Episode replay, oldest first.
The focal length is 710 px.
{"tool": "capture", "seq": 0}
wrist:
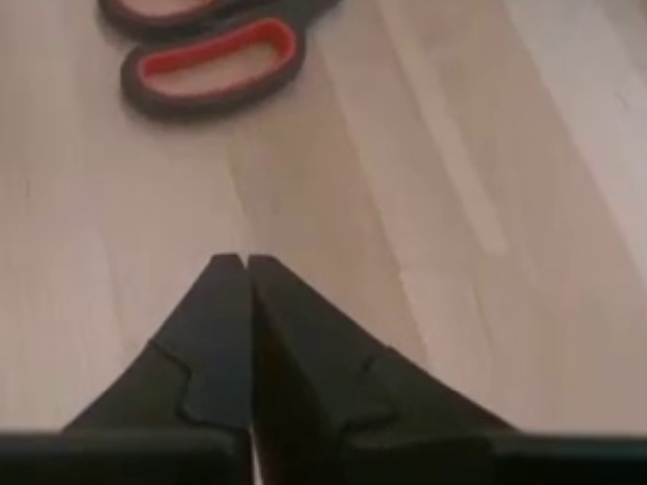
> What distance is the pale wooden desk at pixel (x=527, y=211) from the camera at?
282 millimeters
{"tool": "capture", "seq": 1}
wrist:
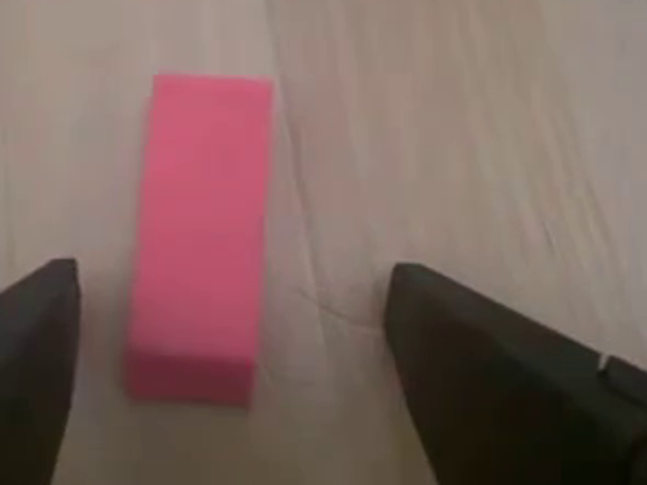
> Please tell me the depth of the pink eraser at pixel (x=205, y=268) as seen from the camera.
100 millimeters
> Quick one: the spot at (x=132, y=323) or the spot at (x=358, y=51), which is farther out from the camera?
the spot at (x=358, y=51)
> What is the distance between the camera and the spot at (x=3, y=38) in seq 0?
230 millimeters
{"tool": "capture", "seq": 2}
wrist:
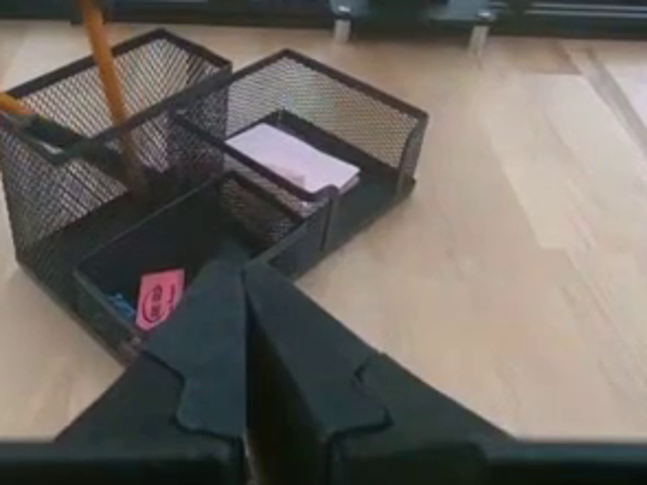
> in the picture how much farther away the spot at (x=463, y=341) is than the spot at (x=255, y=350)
273 millimeters
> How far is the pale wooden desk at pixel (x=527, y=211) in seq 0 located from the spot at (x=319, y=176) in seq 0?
81 millimeters
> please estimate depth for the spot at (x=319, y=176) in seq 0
255 millimeters
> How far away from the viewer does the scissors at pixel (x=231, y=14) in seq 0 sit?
262 millimeters
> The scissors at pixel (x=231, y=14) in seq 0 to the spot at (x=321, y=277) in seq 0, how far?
105 millimeters
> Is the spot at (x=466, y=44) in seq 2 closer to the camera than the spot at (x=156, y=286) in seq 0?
no
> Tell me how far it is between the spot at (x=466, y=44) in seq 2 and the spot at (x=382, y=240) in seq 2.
254 millimeters
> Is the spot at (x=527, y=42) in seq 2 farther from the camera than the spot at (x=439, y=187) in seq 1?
yes
